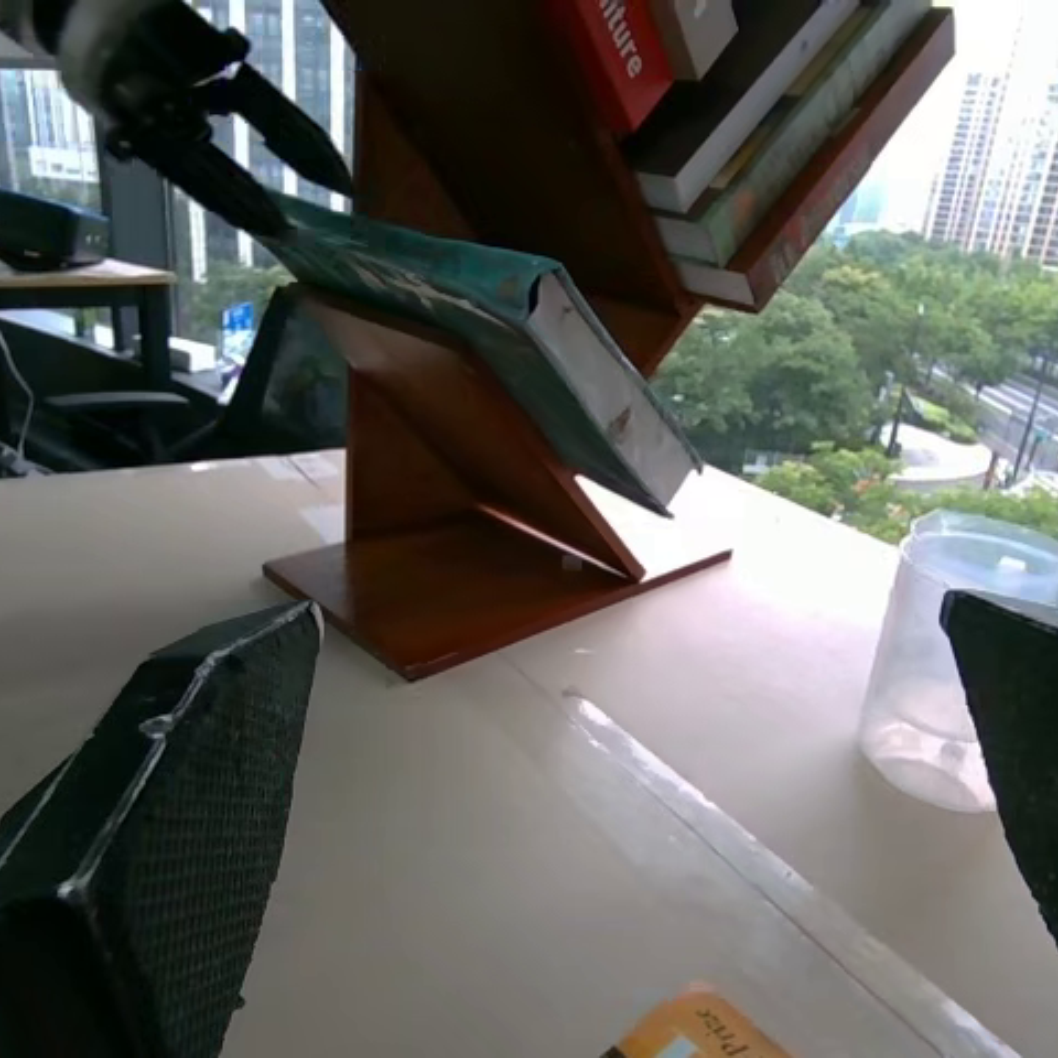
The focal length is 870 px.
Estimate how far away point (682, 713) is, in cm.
43.1
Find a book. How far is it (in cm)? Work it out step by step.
Location: (741, 285)
Opposite edges: (703, 296), (949, 61)
Apparent span = sqrt((949 - 703)^2 + (296 - 61)^2) = 340 px
True span ≈ 15.1 cm
Distance = focal length * true span / apparent span = 870 * 15.1 / 340 = 38.6 cm
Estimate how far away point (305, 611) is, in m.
0.099
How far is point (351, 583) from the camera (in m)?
0.504
